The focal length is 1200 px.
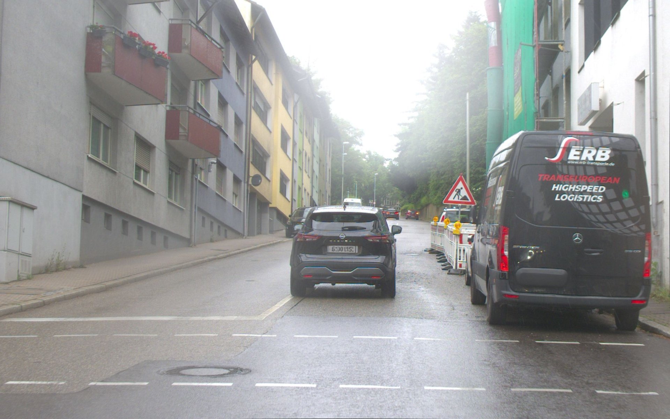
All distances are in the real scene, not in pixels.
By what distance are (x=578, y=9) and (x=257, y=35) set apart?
78.6 ft

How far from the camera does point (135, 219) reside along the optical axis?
108 ft

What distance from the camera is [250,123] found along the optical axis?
2255 inches

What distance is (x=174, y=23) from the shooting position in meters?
37.4

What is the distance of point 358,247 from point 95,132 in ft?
34.7

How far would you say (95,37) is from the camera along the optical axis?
1099 inches

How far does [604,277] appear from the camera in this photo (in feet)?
48.9

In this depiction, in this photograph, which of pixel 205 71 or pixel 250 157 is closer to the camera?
pixel 205 71

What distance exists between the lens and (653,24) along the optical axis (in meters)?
21.9

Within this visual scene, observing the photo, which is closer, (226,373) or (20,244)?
(226,373)

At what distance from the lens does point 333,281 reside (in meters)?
19.7

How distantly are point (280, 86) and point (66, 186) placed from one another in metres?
41.4

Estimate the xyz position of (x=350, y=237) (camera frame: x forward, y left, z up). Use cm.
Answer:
(1966, -29, -54)

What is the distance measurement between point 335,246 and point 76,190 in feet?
29.8

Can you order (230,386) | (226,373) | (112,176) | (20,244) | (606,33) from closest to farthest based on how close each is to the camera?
(230,386)
(226,373)
(20,244)
(606,33)
(112,176)

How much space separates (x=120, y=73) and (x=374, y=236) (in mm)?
10667

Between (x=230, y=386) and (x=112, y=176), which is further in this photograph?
(x=112, y=176)

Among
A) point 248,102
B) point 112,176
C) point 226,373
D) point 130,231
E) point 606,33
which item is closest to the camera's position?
point 226,373

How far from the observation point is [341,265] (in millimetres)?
19673

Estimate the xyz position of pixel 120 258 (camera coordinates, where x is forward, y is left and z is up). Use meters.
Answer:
(31.06, 5.52, -1.38)

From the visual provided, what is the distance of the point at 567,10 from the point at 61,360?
26751 millimetres

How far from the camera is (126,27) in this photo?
105ft

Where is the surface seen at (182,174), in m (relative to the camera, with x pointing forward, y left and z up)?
(40.31, 5.07, 1.03)
